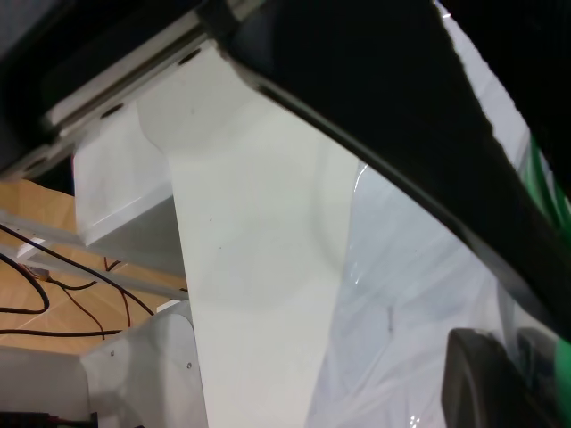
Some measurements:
Query: Let me know the depth of pixel (403, 343).
Result: Close to 297 millimetres.
Query: Looking at this photo, what's the depth of pixel (12, 395)?
Result: Pixel (12, 395) sits about 724 millimetres away.
Query: If I drew a straight line from pixel (319, 200) to pixel (266, 336), how long would it be?
Result: 95 millimetres or so.
Query: What's the camera depth reading for pixel (55, 231)?
Result: Somewhere near 969 millimetres.
Query: I want to know how far pixel (12, 395) is from pixel (211, 401).
Result: About 490 millimetres.
